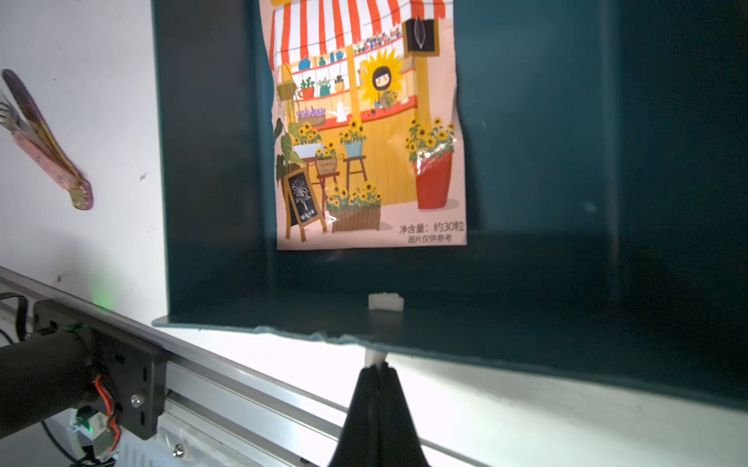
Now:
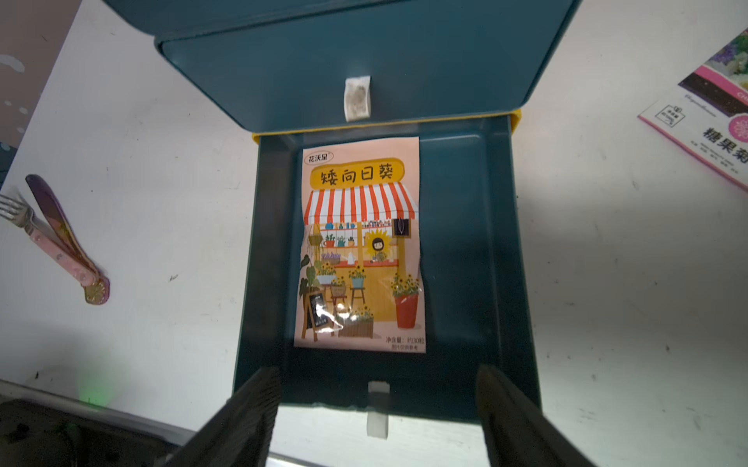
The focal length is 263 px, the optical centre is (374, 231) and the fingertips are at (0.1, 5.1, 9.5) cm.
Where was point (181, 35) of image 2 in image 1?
out of view
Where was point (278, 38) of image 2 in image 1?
out of view
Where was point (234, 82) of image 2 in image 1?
out of view
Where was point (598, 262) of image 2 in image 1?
out of view
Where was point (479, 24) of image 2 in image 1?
out of view
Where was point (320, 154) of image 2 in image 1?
out of view
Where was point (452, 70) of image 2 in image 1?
out of view
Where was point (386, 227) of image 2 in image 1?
[394, 43]
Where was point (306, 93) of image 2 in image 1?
out of view
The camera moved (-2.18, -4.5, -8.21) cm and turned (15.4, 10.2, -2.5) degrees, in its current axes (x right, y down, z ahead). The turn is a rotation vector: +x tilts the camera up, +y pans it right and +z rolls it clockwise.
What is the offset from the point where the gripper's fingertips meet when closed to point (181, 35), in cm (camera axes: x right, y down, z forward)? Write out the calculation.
Same point in image 1: out of view, so can't triangulate
Depth ≈ 11.5 cm
Right of the camera ≈ -8.5 cm
Down from the camera ≈ -8.1 cm
Offset = (right, down, depth) - fingertips = (-8.5, -8.1, 11.5) - (0.1, 5.1, 9.5) = (-8.6, -13.2, 2.0) cm
If I closed now, would that point be between the fingertips? no
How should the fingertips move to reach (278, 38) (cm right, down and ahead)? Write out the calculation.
Same point in image 1: out of view, so can't triangulate
Depth ≈ 11.7 cm
Right of the camera ≈ -4.3 cm
Down from the camera ≈ -8.1 cm
Offset = (right, down, depth) - fingertips = (-4.3, -8.1, 11.7) - (0.1, 5.1, 9.5) = (-4.4, -13.2, 2.2) cm
If I closed now, would that point be between the fingertips? no
